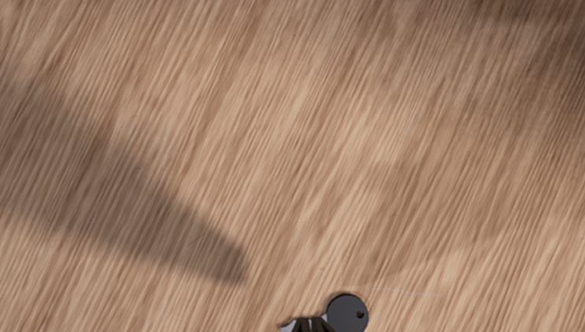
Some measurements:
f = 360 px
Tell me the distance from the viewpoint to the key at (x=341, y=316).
178 millimeters.

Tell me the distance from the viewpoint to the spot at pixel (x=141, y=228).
180 millimeters.

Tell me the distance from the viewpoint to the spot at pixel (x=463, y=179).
187 millimeters.

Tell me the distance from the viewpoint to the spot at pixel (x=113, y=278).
178 millimeters.

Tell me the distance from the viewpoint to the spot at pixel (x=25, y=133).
180 millimeters.

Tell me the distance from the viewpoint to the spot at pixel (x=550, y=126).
189 millimeters.

